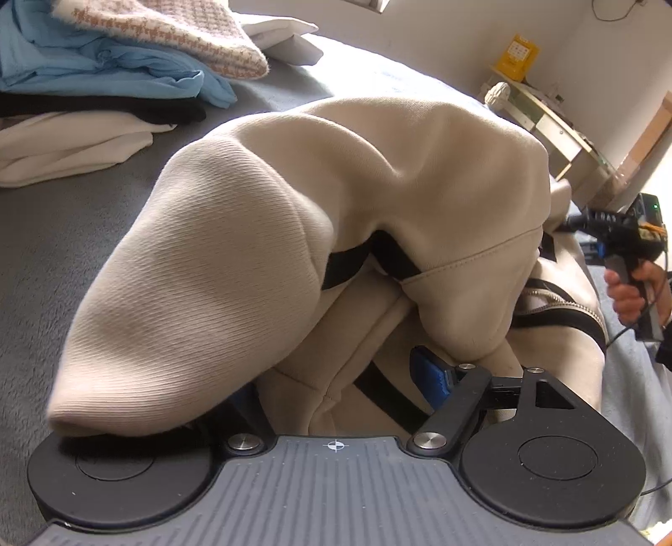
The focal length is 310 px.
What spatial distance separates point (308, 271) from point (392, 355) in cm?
9.6

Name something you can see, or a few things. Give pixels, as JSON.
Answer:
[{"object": "crumpled beige hoodie", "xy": [315, 219]}]

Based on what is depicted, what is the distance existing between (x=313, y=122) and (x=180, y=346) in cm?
7.7

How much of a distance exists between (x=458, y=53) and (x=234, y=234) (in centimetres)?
185.4

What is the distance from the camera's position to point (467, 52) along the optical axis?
129.4 cm

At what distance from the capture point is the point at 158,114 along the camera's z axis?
193 millimetres

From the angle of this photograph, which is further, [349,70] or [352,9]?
[352,9]

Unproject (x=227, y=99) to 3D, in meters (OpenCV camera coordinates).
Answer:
(-0.104, -0.167, 0.250)

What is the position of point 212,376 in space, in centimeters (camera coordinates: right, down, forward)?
(-2.8, 2.2, 6.3)

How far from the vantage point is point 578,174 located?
3.839 feet

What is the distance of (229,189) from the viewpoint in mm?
69

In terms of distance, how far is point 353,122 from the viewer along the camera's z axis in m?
0.105

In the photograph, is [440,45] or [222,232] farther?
[440,45]

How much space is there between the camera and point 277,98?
12.22 inches

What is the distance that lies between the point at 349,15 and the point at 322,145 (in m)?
1.567

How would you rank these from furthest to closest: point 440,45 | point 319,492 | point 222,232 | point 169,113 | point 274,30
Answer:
point 440,45
point 274,30
point 169,113
point 222,232
point 319,492

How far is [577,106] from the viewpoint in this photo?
1274 mm

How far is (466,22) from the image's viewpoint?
114.7cm
